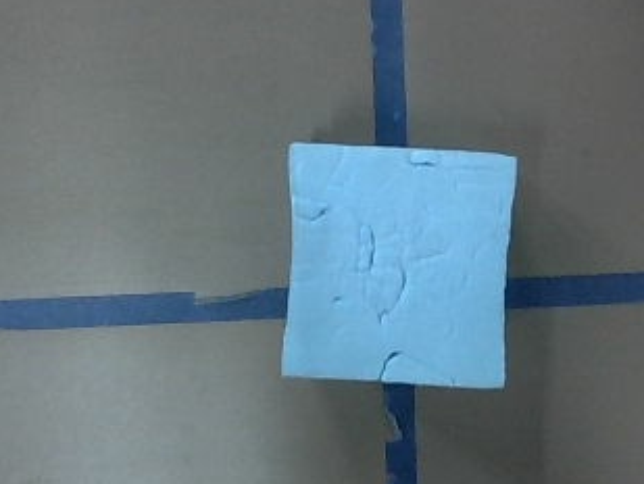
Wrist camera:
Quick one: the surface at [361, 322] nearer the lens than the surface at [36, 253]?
yes
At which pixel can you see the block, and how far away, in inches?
[399, 263], 9.6 in
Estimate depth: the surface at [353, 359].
9.7 in
